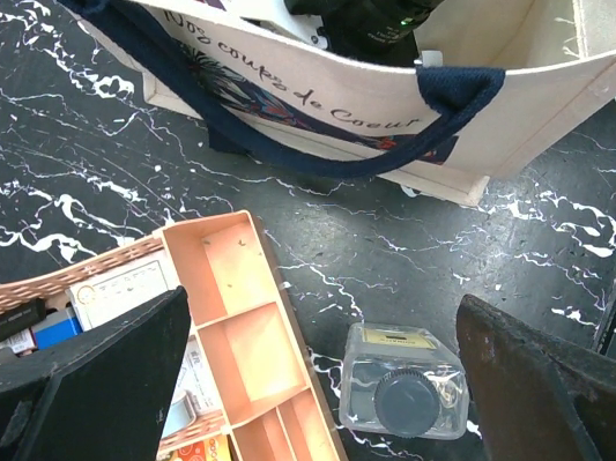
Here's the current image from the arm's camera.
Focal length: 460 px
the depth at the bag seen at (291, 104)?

Roughly 255 millimeters.

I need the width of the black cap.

Roughly 34 millimeters.

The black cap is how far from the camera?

Roughly 243 millimeters.

